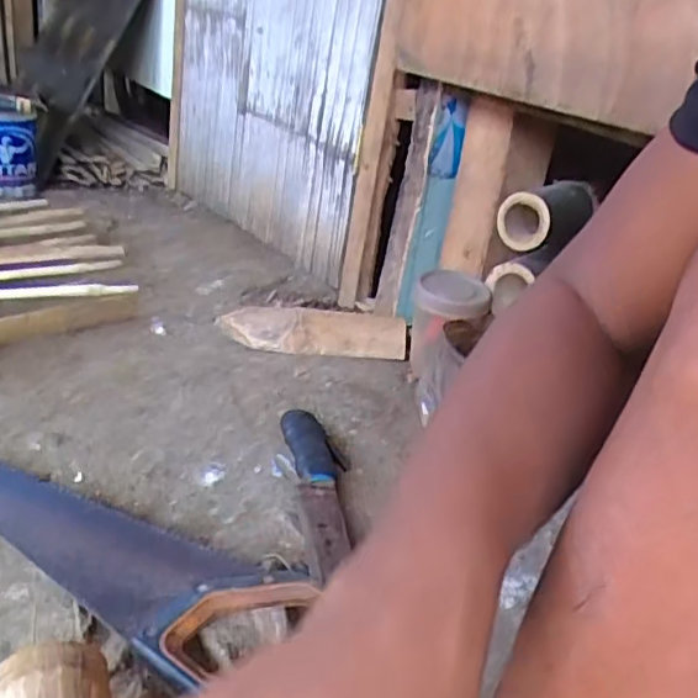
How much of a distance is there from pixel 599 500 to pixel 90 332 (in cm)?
95.0

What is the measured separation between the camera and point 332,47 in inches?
47.57

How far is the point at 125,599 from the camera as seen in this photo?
59.1 cm

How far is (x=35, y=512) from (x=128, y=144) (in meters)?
1.544

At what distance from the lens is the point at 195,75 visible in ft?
5.322

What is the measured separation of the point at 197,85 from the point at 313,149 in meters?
0.483

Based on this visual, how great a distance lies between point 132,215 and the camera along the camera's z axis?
63.15 inches

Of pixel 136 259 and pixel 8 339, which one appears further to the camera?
pixel 136 259

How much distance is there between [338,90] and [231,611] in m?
0.930

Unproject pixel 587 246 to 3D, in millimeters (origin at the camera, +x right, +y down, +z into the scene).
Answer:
(112, -48, 330)

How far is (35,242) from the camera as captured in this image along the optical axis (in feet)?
3.890

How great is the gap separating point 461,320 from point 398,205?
275mm

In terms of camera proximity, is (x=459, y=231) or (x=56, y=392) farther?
(x=459, y=231)

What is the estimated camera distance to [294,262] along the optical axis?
1379mm

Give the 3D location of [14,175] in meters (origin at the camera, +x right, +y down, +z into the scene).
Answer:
(-0.778, -0.403, 1.639)

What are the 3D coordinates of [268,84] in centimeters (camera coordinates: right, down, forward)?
(-16.3, -53.3, 142.0)

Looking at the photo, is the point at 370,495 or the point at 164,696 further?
the point at 370,495

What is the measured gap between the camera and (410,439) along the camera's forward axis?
2.999ft

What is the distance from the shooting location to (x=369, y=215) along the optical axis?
1.223m

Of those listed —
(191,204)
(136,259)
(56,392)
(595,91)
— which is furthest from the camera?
(191,204)

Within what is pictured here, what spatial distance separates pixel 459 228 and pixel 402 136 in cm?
18.2

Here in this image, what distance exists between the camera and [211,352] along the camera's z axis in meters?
1.057

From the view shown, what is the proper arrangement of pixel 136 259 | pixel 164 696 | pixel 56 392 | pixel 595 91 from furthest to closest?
1. pixel 136 259
2. pixel 56 392
3. pixel 595 91
4. pixel 164 696
